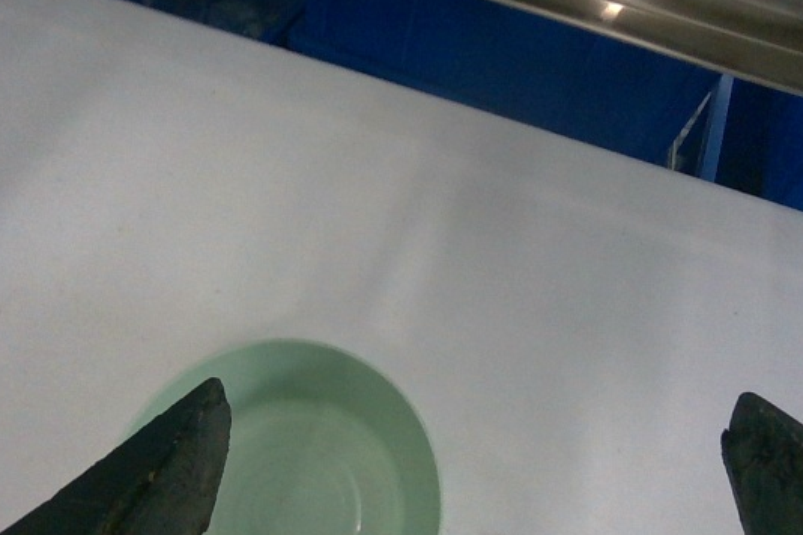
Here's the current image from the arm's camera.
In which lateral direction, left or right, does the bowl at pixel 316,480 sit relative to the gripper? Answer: Left for the bowl at pixel 316,480.
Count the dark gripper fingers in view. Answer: Two fingers.
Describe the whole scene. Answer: A pale green round dish sits on a plain white surface, partly cut off by the bottom of the photo. Two dark gripper fingers reach in from the lower corners. Beyond the edge of the white surface there are blue objects, and a shiny metallic object shows at the top right.
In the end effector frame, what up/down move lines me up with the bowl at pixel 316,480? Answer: Should be 5.6 inches down.
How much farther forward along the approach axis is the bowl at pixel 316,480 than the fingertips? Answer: 4.0 inches forward.
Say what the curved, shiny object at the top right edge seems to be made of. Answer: It seems to be made of polished metal.
